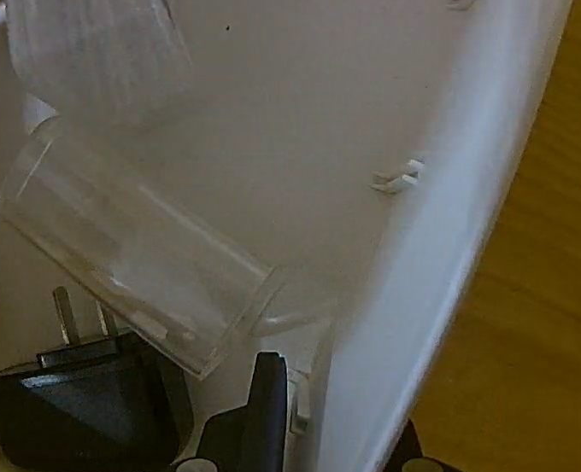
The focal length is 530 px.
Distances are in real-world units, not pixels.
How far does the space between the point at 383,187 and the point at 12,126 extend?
0.396 feet

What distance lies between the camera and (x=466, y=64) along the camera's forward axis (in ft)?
0.475

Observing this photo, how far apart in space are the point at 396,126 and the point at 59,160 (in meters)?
0.100

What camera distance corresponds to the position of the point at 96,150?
0.481ft

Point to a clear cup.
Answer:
(139, 253)

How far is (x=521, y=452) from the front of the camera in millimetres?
153

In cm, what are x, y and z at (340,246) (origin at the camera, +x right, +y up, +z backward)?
(1.4, -0.3, -14.9)

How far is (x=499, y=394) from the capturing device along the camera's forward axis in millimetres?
153

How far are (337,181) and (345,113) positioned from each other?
0.065ft

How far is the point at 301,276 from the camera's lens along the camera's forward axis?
0.489 ft

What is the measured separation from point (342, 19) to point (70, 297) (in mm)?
119

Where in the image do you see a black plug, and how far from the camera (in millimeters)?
[79,412], 135 millimeters

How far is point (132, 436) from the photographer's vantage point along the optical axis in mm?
134

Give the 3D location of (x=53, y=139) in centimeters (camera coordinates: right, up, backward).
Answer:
(-7.1, 2.9, -14.4)

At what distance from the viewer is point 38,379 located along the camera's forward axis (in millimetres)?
136

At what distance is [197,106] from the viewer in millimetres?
150
